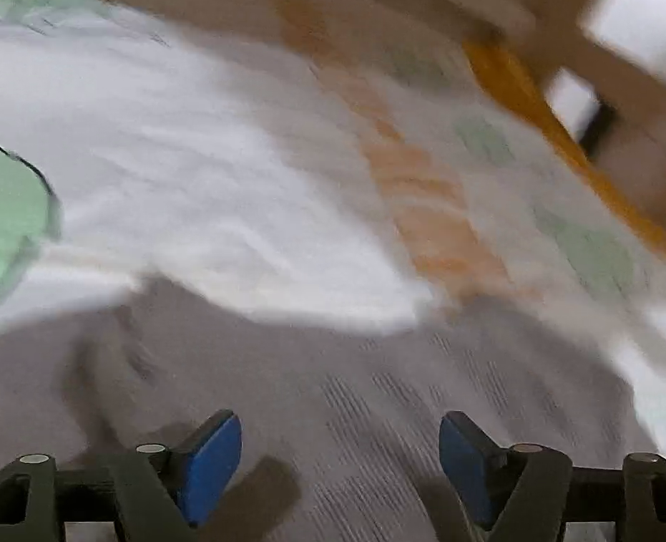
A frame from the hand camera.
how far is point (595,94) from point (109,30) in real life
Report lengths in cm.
91.9
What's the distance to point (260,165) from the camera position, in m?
0.434
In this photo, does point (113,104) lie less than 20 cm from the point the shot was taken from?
no
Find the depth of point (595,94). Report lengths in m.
0.969
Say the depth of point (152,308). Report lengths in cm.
24.6
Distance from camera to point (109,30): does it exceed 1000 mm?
no
